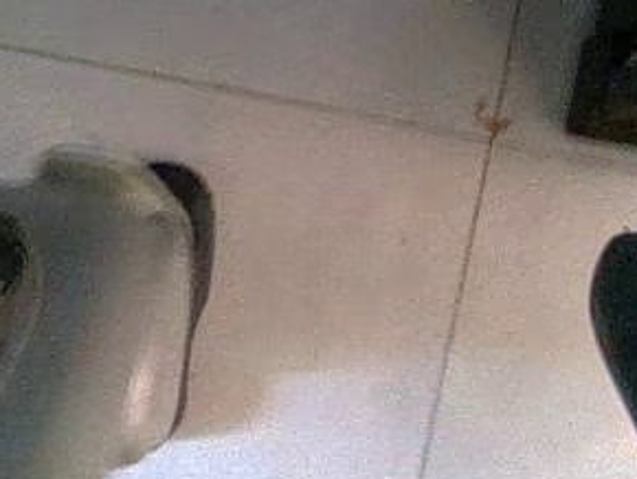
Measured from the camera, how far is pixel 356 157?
1.944ft

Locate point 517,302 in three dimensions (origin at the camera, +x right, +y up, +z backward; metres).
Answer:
(0.132, -0.041, -0.610)

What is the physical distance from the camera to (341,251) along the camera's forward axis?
0.604 meters

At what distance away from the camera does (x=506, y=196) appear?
599 millimetres

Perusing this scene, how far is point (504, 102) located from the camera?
0.589 metres

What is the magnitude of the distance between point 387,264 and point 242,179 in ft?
0.373

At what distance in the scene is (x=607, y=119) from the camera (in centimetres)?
56.2

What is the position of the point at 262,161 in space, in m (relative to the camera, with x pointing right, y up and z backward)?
(-0.039, 0.053, -0.591)

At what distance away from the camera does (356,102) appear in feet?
1.923

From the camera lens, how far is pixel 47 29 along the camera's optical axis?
1.871 feet

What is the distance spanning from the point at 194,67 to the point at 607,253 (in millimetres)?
501

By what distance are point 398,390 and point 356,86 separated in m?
0.209

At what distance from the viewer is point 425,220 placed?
0.601 metres

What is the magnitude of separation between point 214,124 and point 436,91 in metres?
0.149

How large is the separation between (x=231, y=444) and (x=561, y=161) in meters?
0.297

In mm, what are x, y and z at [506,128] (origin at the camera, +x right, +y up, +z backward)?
(123, 74, -592)

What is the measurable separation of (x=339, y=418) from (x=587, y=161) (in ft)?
0.791

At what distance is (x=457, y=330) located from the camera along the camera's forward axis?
614mm
